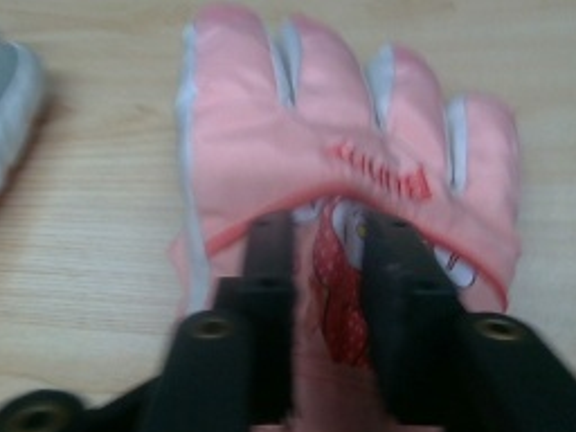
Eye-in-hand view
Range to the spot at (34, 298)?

0.164 metres

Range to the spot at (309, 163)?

0.117 metres

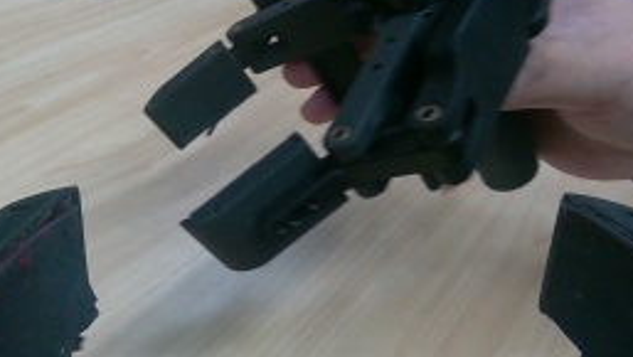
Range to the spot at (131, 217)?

0.274 metres

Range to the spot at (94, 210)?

0.273 metres

